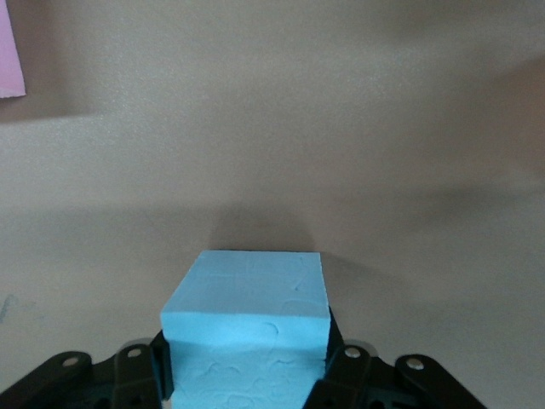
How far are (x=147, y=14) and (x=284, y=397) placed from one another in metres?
0.177

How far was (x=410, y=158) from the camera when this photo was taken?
160 millimetres

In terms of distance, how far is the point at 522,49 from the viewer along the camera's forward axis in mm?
149

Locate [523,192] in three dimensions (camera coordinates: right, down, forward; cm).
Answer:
(12.1, -0.7, 16.0)

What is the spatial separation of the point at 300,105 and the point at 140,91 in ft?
0.258

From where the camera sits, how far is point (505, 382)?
0.178 metres

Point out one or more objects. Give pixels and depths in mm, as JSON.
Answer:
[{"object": "light blue foam cube", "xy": [247, 319], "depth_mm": 116}]

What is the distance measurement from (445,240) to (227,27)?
0.149 meters

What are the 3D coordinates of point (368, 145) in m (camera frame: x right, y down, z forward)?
(0.045, -0.030, 0.160)

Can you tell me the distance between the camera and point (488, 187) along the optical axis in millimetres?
160

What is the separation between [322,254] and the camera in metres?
0.170

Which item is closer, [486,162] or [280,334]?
[280,334]

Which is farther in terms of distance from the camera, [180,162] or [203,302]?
[180,162]

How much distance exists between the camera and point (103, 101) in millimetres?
162

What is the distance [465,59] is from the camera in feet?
0.496

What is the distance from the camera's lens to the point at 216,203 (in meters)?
0.168

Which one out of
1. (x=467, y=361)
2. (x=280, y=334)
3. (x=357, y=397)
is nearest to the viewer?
(x=357, y=397)

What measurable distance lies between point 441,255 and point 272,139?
10.3 cm
